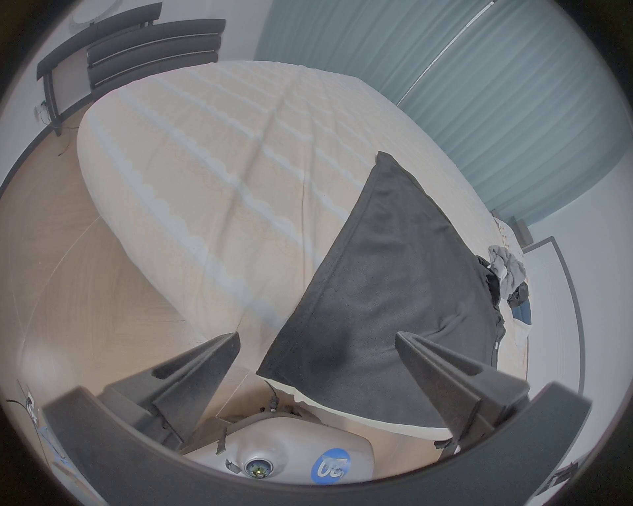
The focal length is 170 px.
1. I want to know how far the point at (375, 357) is from the point at (466, 205). (in metres) Answer in JSON.
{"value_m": 0.754}
2. I want to know how far the point at (186, 136) is from the point at (301, 202). (in metres) Answer in JSON.
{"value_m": 0.172}
3. I want to know how far the point at (168, 212) is from the point at (265, 288). (in metres) Answer in JSON.
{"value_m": 0.116}
4. Given the point at (301, 202) and the point at (265, 288), return the one farther from the camera. Answer in JSON.
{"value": "point at (301, 202)"}
5. What's the distance from my viewpoint to the point at (168, 212)? (in metres) Answer in JSON.
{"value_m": 0.126}
6. How far is the point at (466, 205) from where the picture was taken? (in metres) Answer in JSON.
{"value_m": 0.551}
7. Find the depth of the point at (375, 357). (in metres) Answer in JSON.
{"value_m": 0.151}
